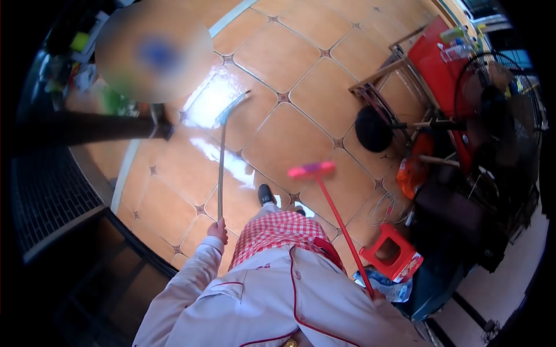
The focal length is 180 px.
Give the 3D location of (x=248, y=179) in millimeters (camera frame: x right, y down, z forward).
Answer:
(-233, 37, 1247)

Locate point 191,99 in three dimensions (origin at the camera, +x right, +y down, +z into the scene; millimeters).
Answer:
(-684, -568, 1144)

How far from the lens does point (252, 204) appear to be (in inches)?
49.00

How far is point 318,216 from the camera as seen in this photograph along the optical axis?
130.0 cm

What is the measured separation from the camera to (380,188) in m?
1.30

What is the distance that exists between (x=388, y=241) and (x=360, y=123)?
1.10 m

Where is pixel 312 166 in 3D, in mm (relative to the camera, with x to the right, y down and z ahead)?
(194, -55, 1123)

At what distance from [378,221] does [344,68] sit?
50.05 inches

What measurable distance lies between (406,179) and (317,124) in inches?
33.45

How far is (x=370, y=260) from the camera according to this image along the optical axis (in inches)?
51.41

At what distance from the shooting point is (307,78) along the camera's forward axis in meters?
1.12

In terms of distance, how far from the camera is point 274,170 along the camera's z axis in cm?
121.5

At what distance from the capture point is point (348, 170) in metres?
1.26

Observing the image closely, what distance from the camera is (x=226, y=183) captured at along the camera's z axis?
123.6cm

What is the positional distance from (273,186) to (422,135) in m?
1.32

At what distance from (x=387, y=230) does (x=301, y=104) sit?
49.24 inches

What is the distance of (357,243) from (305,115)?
114.1 centimetres

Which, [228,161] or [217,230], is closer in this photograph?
[217,230]

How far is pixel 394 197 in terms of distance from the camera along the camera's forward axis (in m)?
1.34

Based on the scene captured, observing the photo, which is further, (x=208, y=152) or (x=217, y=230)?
(x=208, y=152)
